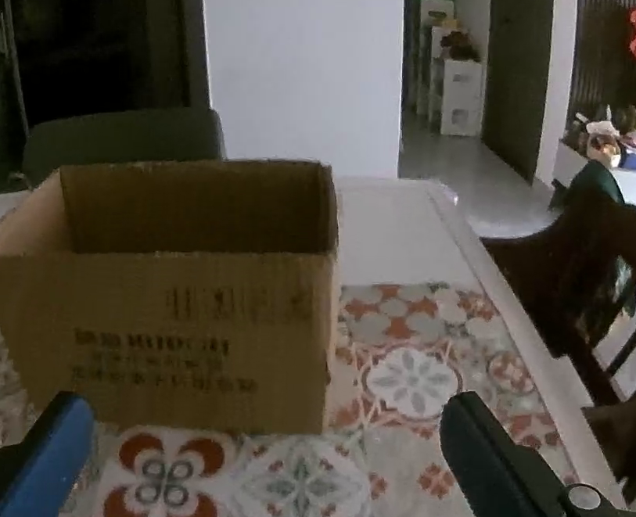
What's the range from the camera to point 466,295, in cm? Approx. 47.8 centimetres
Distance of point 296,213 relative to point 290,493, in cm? Approx. 21.5 centimetres
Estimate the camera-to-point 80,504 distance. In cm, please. Approx. 26.0 centimetres
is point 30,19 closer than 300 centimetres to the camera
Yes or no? Yes
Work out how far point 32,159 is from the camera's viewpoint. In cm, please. Approx. 72.8 centimetres
